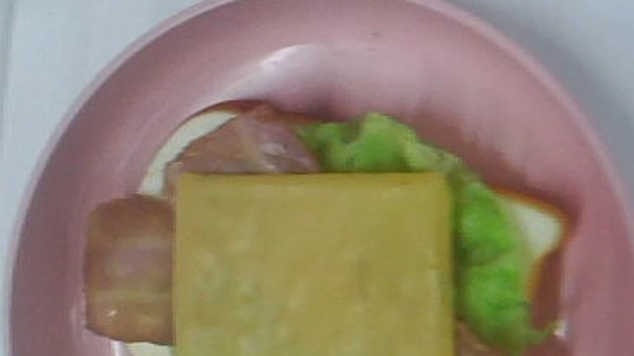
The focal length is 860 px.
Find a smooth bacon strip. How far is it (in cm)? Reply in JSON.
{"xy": [130, 230], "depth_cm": 27.2}
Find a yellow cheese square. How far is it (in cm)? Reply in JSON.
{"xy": [311, 294], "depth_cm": 25.0}
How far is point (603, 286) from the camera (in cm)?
25.3
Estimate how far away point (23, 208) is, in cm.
27.4
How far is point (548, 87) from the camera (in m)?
0.232
